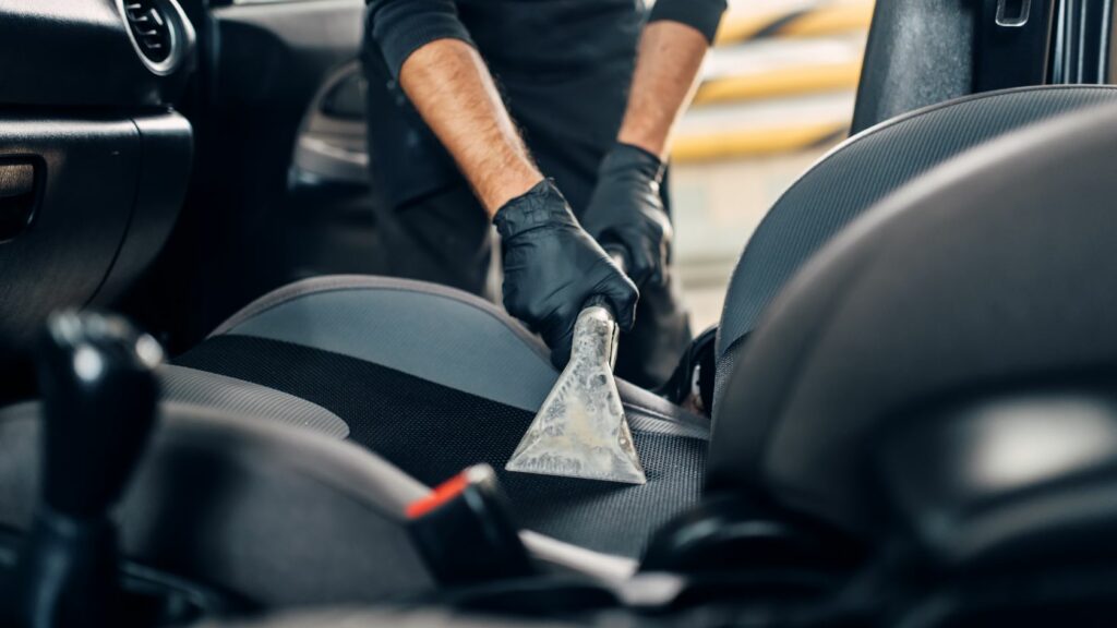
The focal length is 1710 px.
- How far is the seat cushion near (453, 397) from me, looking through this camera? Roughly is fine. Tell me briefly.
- It's about 1.4 m away.
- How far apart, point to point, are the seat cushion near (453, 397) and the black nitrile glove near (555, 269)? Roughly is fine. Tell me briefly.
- 0.3 m
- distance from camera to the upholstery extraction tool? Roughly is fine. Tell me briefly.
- The camera is 1.3 m from the upholstery extraction tool.
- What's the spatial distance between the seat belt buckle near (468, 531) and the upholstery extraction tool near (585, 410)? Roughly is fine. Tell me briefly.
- Estimated: 0.4 m.
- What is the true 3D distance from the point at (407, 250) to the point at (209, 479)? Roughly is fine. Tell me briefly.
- Approximately 1.3 m.
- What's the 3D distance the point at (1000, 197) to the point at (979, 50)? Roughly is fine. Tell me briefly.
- Around 0.6 m, point to point.
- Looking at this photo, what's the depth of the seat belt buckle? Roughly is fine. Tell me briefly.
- It's roughly 0.9 m from the lens.
